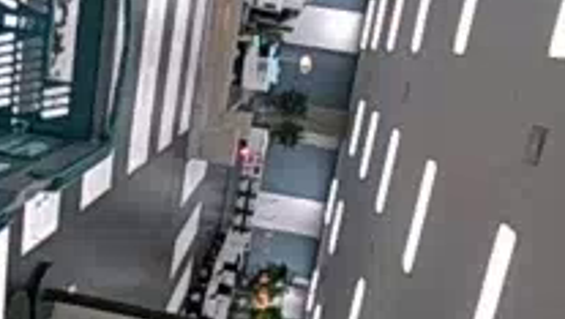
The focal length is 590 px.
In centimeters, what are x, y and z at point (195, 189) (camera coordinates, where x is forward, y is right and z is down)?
(805.5, -121.7, 41.3)

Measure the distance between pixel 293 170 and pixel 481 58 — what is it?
28.109 feet

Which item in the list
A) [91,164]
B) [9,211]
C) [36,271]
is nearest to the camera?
[9,211]

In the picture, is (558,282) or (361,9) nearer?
(558,282)

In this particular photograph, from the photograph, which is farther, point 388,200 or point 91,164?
point 388,200

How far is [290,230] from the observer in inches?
553.78

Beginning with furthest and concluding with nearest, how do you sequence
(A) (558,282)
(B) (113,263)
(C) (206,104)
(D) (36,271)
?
(C) (206,104)
(B) (113,263)
(A) (558,282)
(D) (36,271)

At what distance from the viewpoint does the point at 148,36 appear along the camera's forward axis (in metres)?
4.080

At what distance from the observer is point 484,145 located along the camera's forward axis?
17.049 ft

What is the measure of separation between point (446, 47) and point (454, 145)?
1556 millimetres

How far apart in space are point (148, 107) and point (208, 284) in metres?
5.870

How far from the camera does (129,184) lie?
428.1 cm

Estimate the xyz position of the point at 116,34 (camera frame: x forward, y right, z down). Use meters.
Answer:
(0.484, -0.140, -0.105)

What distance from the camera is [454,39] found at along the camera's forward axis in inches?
265.73

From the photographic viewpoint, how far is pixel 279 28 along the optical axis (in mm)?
10488

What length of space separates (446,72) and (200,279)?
531.9 cm

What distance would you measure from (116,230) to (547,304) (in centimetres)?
277.1

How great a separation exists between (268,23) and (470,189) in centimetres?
593.3

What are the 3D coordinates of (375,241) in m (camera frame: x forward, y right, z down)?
(8.816, 1.299, 1.190)

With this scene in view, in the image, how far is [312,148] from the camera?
45.922 feet

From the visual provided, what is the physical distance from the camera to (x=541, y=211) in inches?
154.69

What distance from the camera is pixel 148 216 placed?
16.983ft

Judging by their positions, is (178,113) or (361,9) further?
(361,9)
